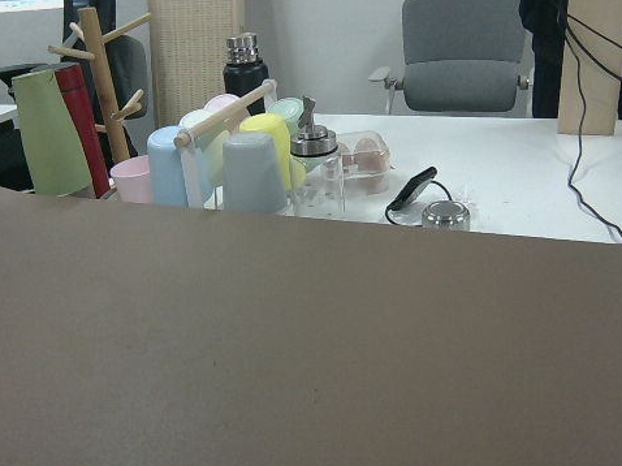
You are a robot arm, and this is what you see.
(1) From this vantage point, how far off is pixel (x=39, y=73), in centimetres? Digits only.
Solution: 72.2
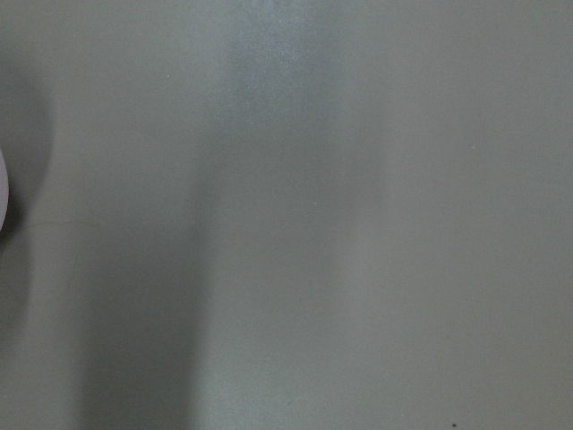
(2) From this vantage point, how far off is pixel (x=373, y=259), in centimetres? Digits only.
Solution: 37.5
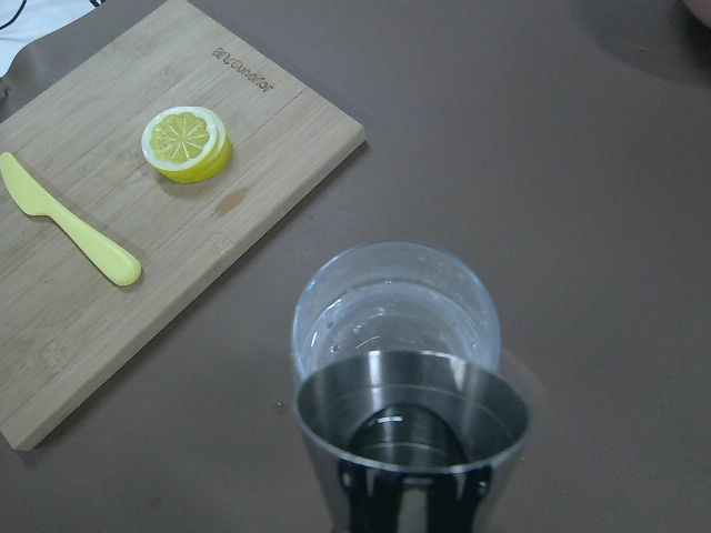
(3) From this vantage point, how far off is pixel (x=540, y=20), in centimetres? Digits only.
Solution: 45.8
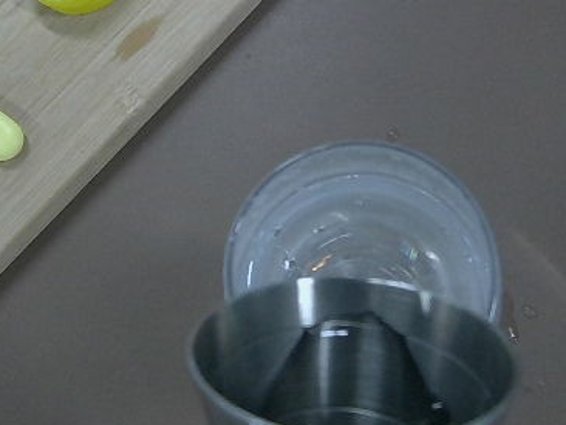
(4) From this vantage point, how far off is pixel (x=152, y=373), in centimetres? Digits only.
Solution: 36.2
